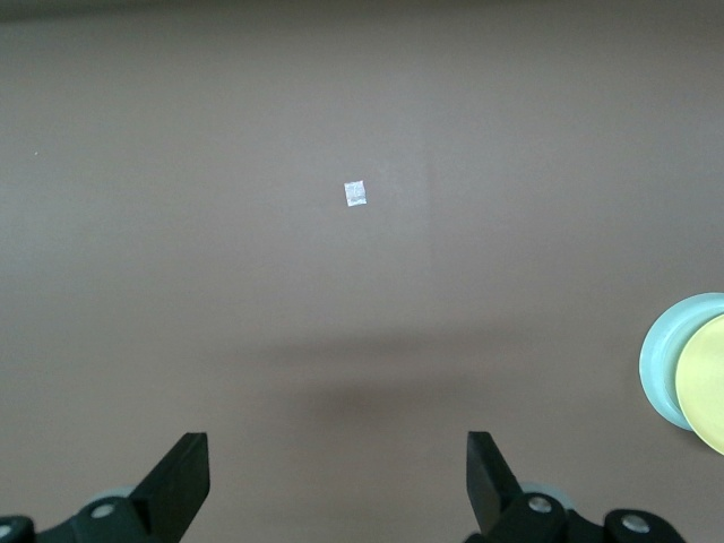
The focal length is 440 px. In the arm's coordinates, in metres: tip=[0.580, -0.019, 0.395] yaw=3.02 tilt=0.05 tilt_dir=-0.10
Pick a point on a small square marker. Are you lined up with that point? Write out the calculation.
Small square marker: at (354, 194)
Where the gripper would land: (373, 297)
Gap right in the picture ≈ -0.021 m
Gap up in the picture ≈ 0.131 m
Picture right, in the arm's axes = (cos(yaw), sin(yaw)) = (cos(3.02), sin(3.02)) = (-0.993, 0.121)
Picture up, in the arm's axes = (-sin(yaw), cos(yaw)) = (-0.121, -0.993)
Move = gap right * picture right + gap up * picture up = -0.021 * (-0.993, 0.121) + 0.131 * (-0.121, -0.993) = (0.005, -0.133) m
New position = tip + move = (0.580, -0.019) + (0.005, -0.133) = (0.585, -0.152) m
Distance to move = sqrt(0.005^2 + (-0.133)^2) = 0.133 m
Lined up (within 0.02 m)? 0.133 >= 0.02, so no
